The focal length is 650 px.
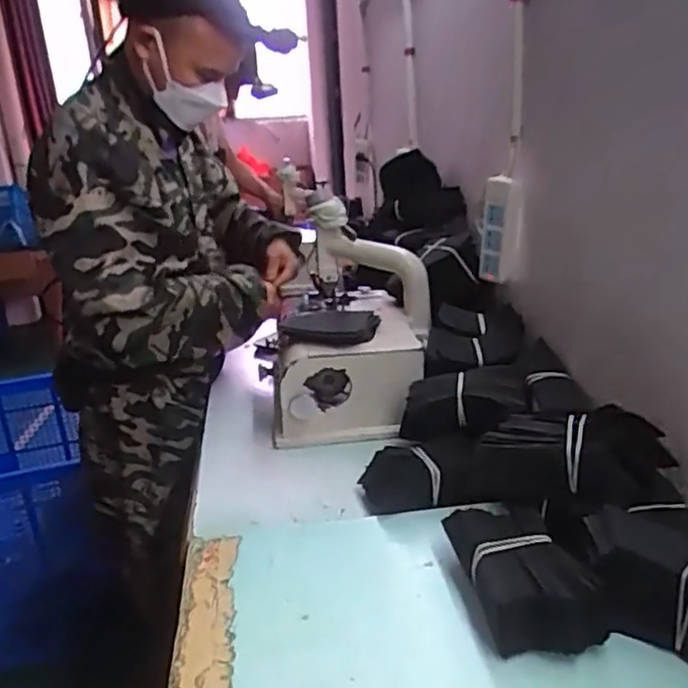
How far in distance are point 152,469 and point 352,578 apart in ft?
1.807

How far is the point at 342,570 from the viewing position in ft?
2.391

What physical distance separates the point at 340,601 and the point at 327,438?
0.363 meters

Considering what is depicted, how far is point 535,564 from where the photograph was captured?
0.613 metres

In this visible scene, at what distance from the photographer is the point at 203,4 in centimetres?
98.0

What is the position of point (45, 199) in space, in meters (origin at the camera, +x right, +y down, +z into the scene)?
(-0.439, -0.212, 0.954)

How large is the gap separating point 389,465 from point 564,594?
1.072 feet

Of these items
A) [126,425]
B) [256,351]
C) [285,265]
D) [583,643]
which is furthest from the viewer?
[256,351]

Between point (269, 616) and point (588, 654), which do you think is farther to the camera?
point (269, 616)

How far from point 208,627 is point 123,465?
57.6 centimetres

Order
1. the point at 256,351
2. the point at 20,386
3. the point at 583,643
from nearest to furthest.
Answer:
the point at 583,643, the point at 256,351, the point at 20,386

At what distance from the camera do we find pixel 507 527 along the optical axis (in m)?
0.655

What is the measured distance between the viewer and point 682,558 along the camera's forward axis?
57.3 cm

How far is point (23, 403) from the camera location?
201.2 centimetres

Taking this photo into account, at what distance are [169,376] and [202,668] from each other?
0.630m

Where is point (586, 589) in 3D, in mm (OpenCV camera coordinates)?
(216, 218, 578)

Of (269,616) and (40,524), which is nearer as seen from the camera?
(269,616)

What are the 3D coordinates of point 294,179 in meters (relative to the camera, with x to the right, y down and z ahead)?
(-0.162, -0.544, 2.144)

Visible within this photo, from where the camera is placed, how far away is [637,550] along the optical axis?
1.922 feet

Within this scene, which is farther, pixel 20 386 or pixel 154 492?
pixel 20 386

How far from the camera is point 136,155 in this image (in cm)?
101.0

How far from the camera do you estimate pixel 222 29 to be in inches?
38.31

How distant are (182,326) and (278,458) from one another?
28.0 centimetres
